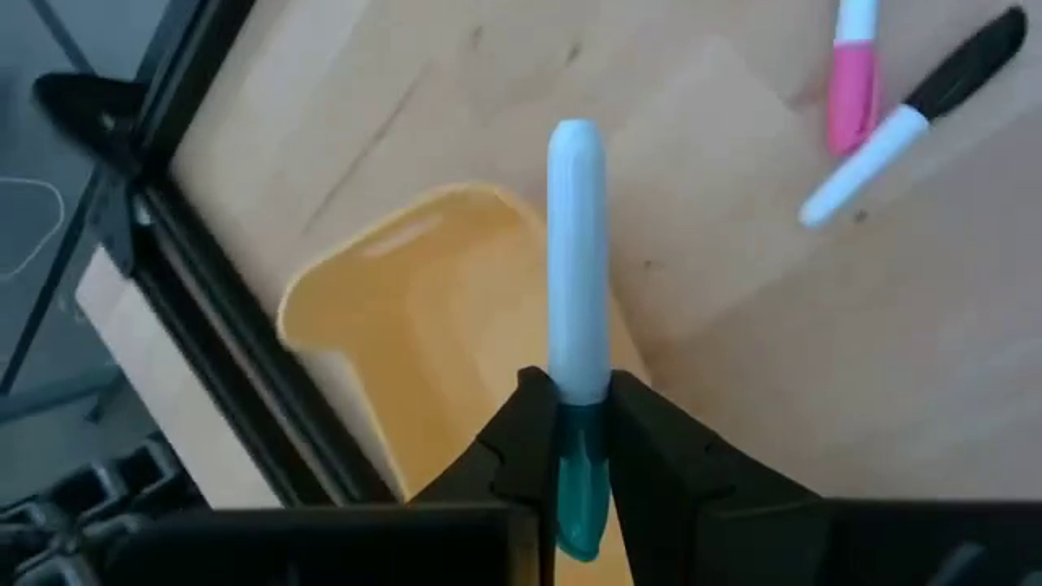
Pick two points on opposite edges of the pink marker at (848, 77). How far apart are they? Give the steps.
Real span ≈ 1.5 cm
Endpoints: (833, 77), (876, 78)
Span in the image = √((876 − 833)² + (78 − 77)²) = 43 px
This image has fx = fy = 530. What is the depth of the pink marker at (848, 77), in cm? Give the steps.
Distance = focal length × real span / span in the image = 530 × 1.5 / 43 = 18.5 cm
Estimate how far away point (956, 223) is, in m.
0.19
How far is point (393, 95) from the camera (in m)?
0.28
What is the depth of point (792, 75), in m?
0.20
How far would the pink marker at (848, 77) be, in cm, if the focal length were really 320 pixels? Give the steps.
Distance = focal length × real span / span in the image = 320 × 1.5 / 43 = 11.2 cm
